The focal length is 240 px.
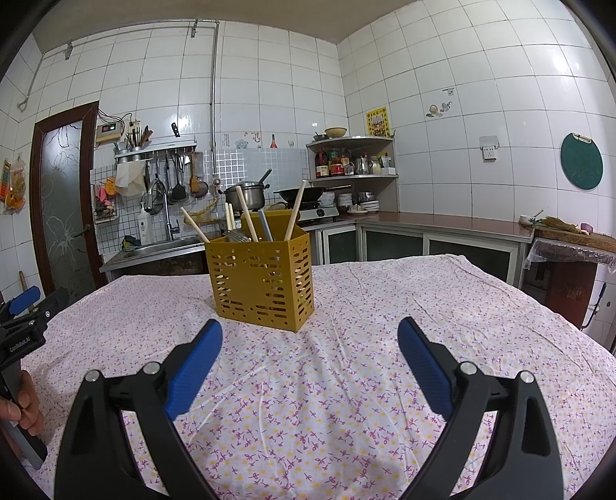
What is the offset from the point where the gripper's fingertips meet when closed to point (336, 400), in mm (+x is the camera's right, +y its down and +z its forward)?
(25, 105, 65)

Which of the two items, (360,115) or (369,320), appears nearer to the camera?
(369,320)

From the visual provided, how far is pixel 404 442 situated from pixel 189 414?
0.197 metres

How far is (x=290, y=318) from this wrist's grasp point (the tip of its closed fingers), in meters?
0.207

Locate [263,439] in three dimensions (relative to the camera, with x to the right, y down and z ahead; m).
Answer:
(-0.038, 0.157, 0.151)

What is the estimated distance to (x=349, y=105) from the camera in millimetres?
2090

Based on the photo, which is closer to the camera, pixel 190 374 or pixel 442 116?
pixel 190 374

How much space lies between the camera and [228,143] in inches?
62.40

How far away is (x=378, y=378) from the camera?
0.705ft

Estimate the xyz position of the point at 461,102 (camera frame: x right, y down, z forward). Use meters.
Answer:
(1.092, -1.075, 1.176)

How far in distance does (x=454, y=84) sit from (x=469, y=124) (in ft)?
1.138

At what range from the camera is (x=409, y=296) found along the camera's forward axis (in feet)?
1.278

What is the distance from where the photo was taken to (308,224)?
1428 millimetres

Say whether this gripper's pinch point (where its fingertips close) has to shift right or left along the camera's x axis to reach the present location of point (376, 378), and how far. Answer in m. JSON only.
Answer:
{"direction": "right", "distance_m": 0.070}

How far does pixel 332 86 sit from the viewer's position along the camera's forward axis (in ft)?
6.577

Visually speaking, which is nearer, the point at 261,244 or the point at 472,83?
the point at 261,244

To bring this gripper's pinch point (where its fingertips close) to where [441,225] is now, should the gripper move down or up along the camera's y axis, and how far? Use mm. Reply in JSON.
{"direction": "up", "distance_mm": 178}

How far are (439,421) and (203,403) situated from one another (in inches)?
8.83

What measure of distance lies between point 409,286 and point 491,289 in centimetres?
17.3

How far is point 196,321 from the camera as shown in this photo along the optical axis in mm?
359

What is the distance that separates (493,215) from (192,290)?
1715 millimetres

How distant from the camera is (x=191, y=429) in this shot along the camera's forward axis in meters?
0.152

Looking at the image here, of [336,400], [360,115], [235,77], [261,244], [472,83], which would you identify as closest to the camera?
[336,400]

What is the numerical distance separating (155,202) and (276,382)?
61.14 inches

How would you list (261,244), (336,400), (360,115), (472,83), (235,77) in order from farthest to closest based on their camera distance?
(360,115)
(235,77)
(472,83)
(261,244)
(336,400)

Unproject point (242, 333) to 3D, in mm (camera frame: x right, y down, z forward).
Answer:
(-97, 119, 323)

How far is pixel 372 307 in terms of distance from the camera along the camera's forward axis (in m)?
0.371
